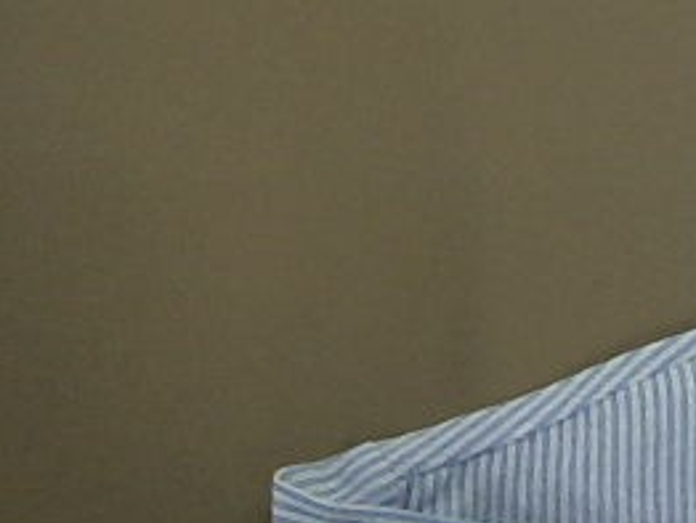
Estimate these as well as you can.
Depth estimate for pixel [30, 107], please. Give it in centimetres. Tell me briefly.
Relative to the camera, pixel [30, 107] sits at a depth of 25.1 centimetres.

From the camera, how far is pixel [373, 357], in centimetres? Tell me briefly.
From the lens, pixel [373, 357] is about 23.2 centimetres away.

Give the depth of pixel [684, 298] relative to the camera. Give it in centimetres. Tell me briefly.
The z-distance from the camera to pixel [684, 298] is 23.3 centimetres.

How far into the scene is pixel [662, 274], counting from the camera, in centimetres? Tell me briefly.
In camera coordinates, pixel [662, 274] has a depth of 23.4 centimetres.

